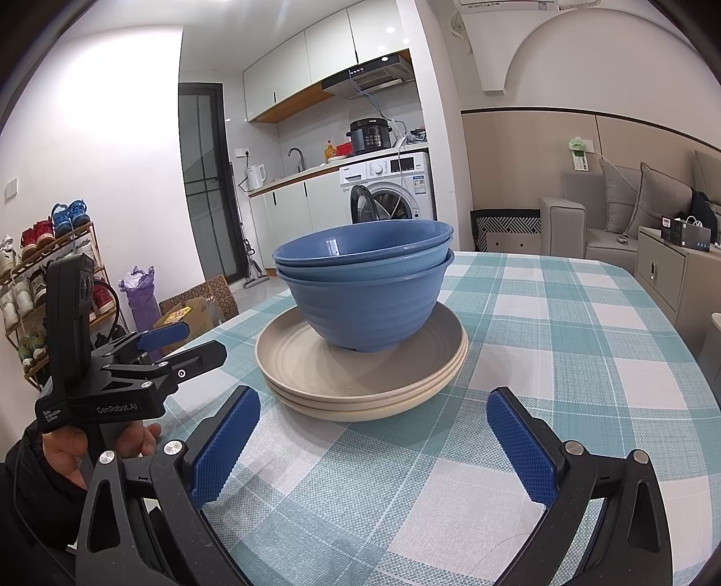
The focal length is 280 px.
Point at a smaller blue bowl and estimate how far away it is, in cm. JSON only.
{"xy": [419, 261], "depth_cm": 19.2}
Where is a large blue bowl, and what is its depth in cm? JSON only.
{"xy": [369, 240], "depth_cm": 32.1}
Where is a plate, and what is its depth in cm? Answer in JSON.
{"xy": [304, 365], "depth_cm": 24.7}
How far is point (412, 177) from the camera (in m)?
1.462
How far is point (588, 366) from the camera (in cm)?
20.0
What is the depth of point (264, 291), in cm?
220.2
